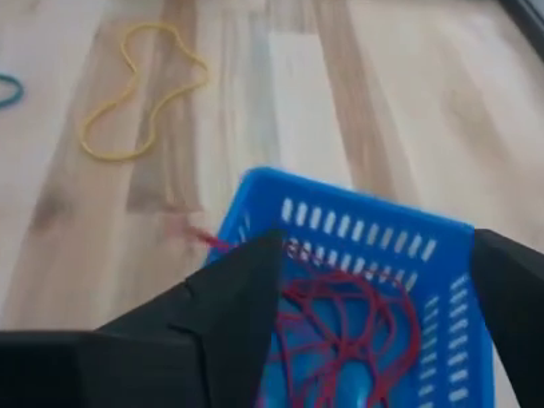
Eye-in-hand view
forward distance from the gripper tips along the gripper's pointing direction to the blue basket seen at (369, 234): 0.089 metres
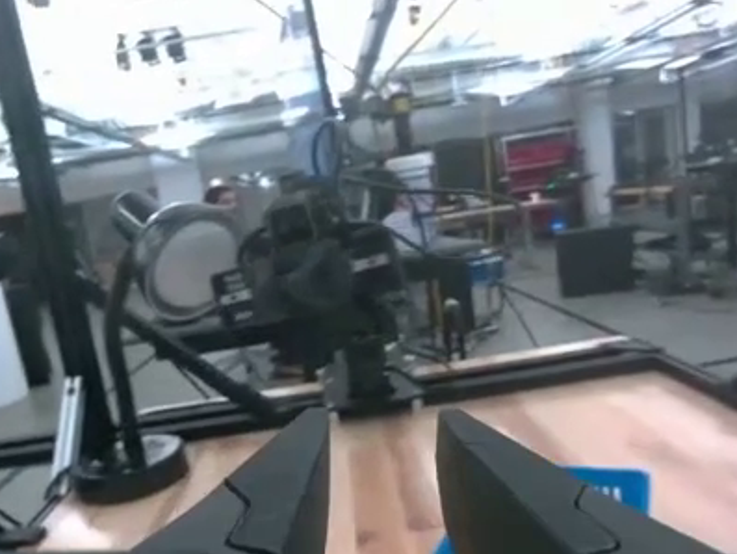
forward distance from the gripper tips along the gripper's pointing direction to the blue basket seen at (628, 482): 0.261 metres
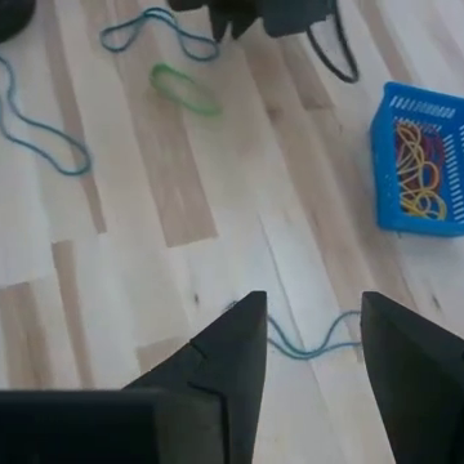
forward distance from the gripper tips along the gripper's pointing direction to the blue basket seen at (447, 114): 0.378 metres
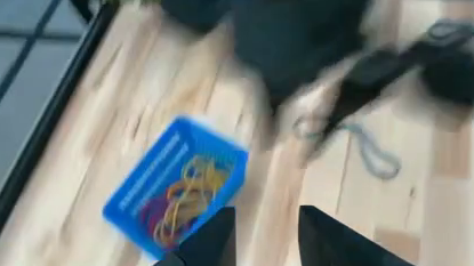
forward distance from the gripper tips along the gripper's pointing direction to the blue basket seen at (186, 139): 0.368 metres
